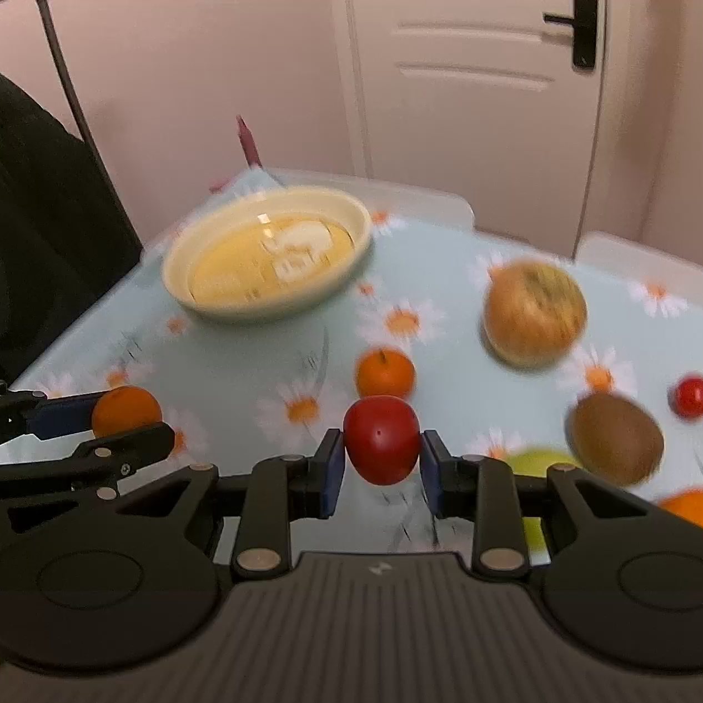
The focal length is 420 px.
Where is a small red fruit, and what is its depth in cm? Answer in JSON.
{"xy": [382, 438], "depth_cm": 13.4}
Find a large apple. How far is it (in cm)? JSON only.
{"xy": [533, 313], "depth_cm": 23.6}
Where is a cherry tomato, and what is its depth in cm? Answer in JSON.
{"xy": [694, 396], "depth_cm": 21.8}
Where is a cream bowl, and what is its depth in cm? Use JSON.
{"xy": [267, 260], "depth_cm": 38.3}
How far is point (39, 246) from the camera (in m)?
0.308
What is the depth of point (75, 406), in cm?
15.8
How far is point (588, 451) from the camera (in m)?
0.208
